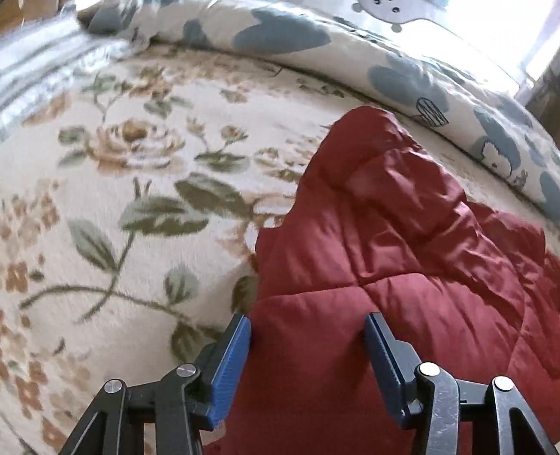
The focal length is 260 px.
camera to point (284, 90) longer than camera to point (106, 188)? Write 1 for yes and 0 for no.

1

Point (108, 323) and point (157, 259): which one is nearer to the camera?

point (108, 323)

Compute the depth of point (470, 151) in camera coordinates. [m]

0.635 m

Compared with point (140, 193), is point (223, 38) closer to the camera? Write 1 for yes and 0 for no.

0

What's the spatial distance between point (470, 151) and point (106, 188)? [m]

0.855 m

